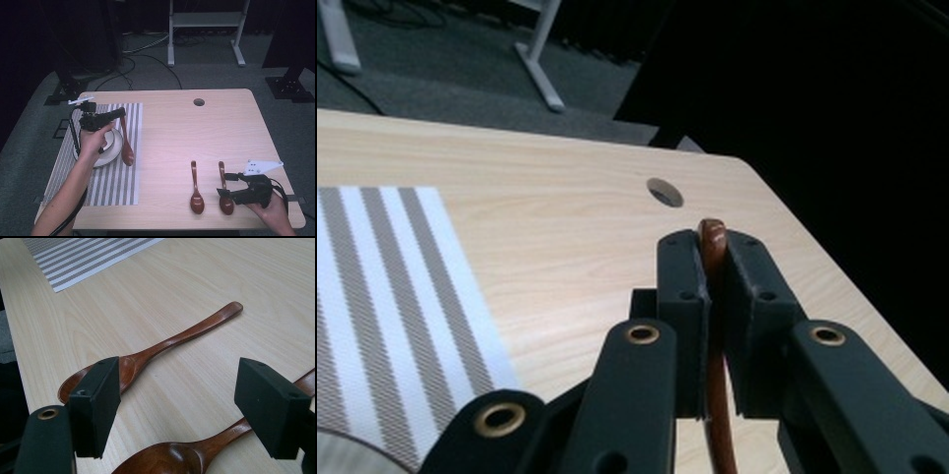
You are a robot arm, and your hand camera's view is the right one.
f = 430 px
**How far is the point at (345, 254) from me, looking through this camera?
a) 0.270 m
b) 0.164 m**
a

**From where this photo was taken, how far away is the point at (797, 226)?
a) 1.413 m
b) 0.412 m
c) 0.621 m
d) 0.937 m**
c

**Need depth of the placemat near (349, 287) from the camera.
a) 0.257 m
b) 0.503 m**
a

**Given 0.82 m, is the point at (609, 137) nearer the camera than that?
a) Yes
b) No**
b

**How far off is the point at (574, 271) from whoever took this picture?
a) 0.181 m
b) 0.348 m**
b

**Depth of the point at (434, 259) from the viewer?
a) 0.498 m
b) 0.104 m
c) 0.175 m
d) 0.296 m**
d

**Can you tell if the point at (714, 364) is closer to the camera than the point at (357, 24)?
a) Yes
b) No**
a

